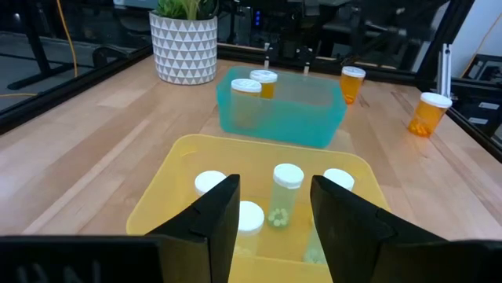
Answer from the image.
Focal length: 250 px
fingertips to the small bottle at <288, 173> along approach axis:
4 in
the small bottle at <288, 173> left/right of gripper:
right
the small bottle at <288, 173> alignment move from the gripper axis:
right 1 in and down 2 in
